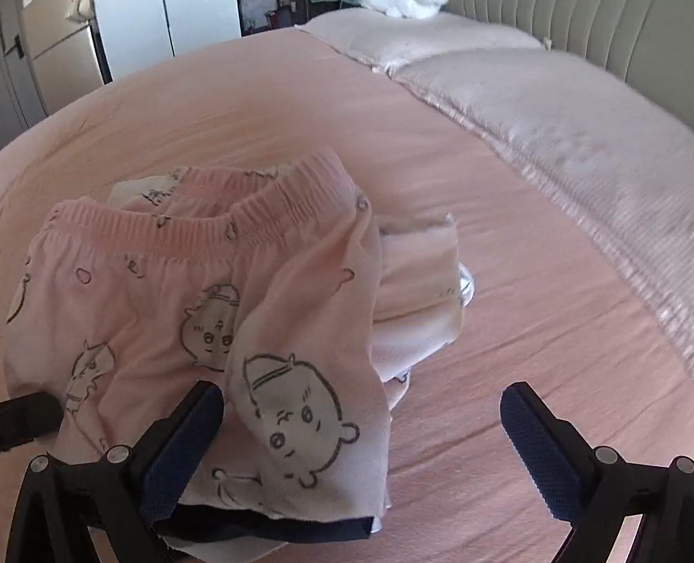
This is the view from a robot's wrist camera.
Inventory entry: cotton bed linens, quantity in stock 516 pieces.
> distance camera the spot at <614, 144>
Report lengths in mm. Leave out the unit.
255
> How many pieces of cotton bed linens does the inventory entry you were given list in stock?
The entry lists 516 pieces in stock.
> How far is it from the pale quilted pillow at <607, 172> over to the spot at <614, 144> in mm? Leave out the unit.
63
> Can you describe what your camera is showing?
A stack of folded clothes, with pink cartoon-print shorts on top, sits on a bed with a pink sheet, with black gripper fingers in the foreground.
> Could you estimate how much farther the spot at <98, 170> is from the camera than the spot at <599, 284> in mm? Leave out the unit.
152
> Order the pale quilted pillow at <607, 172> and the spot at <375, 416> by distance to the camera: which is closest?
spot at <375, 416>
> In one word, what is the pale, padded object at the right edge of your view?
Pillow
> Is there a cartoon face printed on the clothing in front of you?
Yes, there is.
